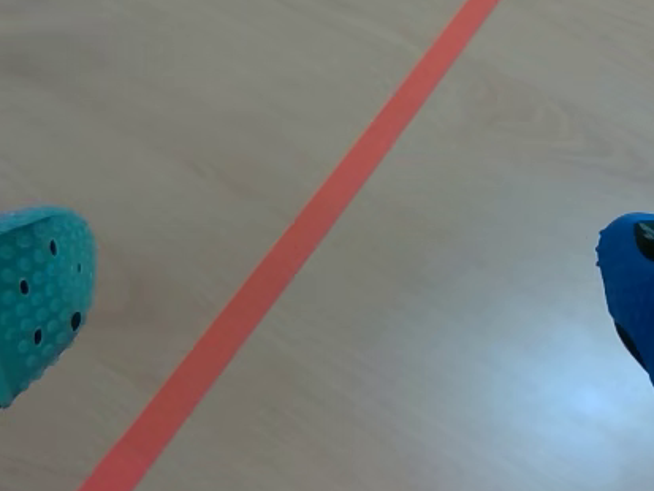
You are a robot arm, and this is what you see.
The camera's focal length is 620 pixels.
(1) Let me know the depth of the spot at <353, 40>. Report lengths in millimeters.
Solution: 424 mm
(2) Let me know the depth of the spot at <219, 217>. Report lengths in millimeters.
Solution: 363 mm
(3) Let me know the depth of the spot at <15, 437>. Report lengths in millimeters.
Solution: 312 mm
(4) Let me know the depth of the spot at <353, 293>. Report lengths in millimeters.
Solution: 337 mm
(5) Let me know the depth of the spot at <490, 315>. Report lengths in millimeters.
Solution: 328 mm
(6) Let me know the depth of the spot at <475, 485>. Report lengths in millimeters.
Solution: 290 mm
